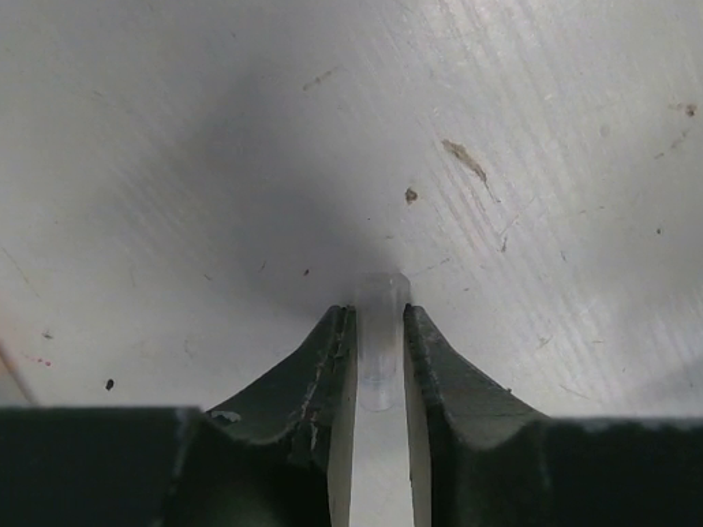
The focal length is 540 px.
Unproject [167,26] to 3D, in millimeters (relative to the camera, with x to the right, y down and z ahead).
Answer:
(-41, -53, 121)

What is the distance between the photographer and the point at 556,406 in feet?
0.547

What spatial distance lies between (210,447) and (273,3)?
0.108 m

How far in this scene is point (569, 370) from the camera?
16.1 centimetres

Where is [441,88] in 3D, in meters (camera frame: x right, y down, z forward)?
(0.022, -0.042, 0.125)

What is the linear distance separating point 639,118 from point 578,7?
3.2cm

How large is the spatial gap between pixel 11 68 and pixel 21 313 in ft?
0.218

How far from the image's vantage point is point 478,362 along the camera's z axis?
16.0cm

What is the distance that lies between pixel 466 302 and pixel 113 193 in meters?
0.098

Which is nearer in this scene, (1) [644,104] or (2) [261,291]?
(1) [644,104]

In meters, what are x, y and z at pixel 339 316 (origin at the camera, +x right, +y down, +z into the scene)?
(-0.003, 0.013, 0.132)

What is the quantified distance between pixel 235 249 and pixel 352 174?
37 millimetres

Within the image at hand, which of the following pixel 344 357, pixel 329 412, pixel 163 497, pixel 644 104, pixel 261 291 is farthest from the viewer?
pixel 261 291

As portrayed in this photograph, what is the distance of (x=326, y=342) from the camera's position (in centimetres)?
11.2

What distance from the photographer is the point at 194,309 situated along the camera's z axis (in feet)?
0.499

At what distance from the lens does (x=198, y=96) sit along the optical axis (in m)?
0.127

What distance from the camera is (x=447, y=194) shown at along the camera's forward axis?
0.137 metres

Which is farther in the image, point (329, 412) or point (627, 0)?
point (627, 0)

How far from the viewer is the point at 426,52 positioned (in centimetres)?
12.2

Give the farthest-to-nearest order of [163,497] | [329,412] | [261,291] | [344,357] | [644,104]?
[261,291], [644,104], [344,357], [329,412], [163,497]

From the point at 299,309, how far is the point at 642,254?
0.097 metres

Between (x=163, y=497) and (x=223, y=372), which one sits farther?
(x=223, y=372)

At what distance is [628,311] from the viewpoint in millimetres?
152
